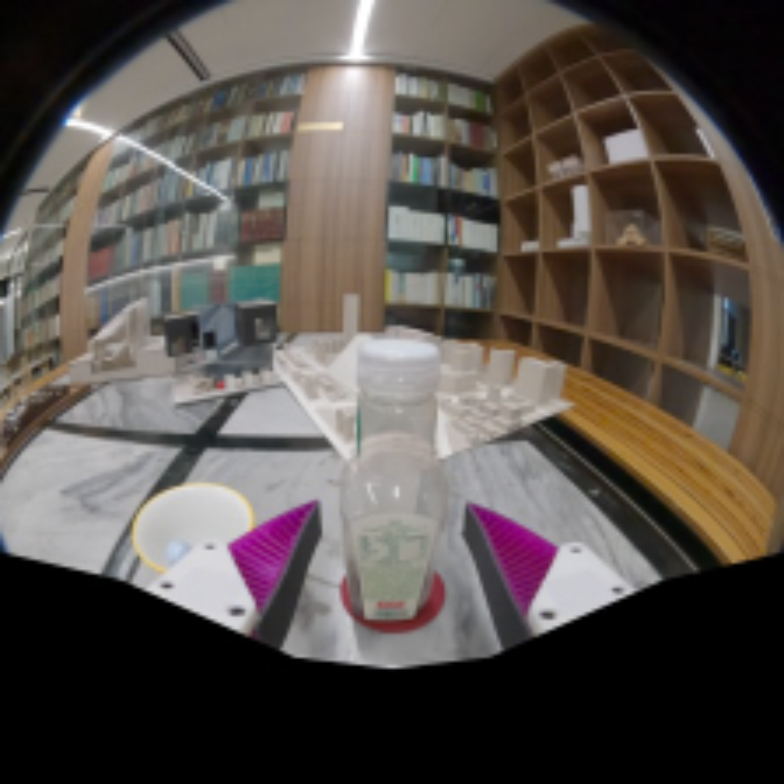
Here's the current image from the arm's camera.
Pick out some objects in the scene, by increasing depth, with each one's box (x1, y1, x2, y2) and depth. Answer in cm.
1. clear plastic bottle: [340, 340, 448, 620], 13.9 cm
2. white bowl: [133, 483, 256, 574], 19.2 cm
3. red round coaster: [340, 574, 444, 634], 21.0 cm
4. white architectural model: [276, 326, 570, 458], 63.2 cm
5. white architectural model: [172, 371, 280, 406], 63.9 cm
6. white box: [514, 357, 560, 406], 66.2 cm
7. white box: [546, 360, 567, 399], 68.8 cm
8. white box: [486, 350, 518, 385], 77.9 cm
9. white box: [343, 294, 360, 336], 107.7 cm
10. wooden bookshelf: [385, 70, 536, 336], 232.2 cm

